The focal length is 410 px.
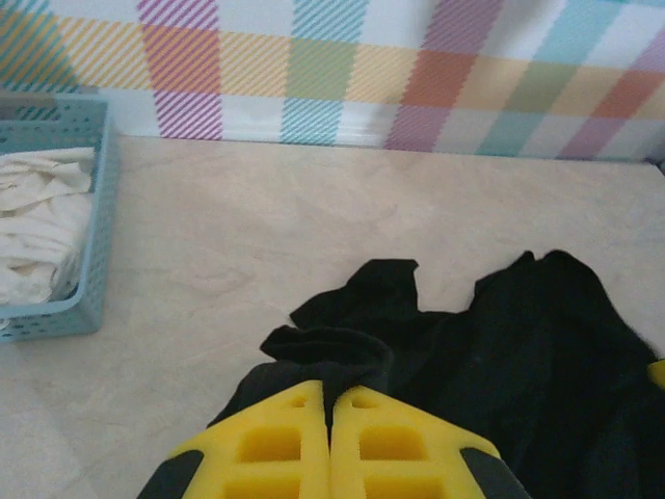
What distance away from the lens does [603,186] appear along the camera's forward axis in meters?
0.718

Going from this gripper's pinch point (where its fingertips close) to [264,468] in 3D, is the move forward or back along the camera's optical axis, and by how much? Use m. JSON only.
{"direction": "back", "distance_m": 0.034}

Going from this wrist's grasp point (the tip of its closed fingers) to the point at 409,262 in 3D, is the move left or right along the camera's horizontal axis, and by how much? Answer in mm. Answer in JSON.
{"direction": "right", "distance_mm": 104}

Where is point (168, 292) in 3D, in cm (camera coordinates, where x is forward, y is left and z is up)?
(46.0, 17.8, -4.7)

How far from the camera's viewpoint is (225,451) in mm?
63

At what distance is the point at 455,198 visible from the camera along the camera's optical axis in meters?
0.632

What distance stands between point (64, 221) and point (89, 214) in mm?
24

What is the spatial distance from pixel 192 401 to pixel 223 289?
12.8 cm

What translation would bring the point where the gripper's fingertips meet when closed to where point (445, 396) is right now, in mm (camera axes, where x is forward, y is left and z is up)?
(298, -113, -105)

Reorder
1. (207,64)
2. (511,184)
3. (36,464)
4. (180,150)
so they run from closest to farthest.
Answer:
(36,464)
(207,64)
(180,150)
(511,184)

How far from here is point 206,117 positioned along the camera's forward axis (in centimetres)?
57.9

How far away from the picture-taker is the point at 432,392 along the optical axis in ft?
1.299

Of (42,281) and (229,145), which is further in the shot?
(229,145)

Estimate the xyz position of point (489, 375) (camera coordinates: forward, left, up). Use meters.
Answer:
(0.416, -0.168, -0.128)

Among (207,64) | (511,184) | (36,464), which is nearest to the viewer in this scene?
(36,464)

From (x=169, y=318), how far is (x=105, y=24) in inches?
13.42

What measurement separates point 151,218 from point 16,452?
0.895 feet

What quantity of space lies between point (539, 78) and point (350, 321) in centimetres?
48.0

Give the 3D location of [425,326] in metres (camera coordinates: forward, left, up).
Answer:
(0.452, -0.110, -0.084)

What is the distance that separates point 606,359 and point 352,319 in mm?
286

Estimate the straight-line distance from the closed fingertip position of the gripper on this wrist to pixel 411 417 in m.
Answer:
0.026

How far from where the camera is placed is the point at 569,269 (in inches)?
20.55

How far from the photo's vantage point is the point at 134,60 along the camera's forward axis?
0.497 m

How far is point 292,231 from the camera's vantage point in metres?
0.540

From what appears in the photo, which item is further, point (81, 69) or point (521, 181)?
point (521, 181)

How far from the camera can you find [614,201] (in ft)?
2.299

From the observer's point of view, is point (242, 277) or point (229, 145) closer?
point (242, 277)
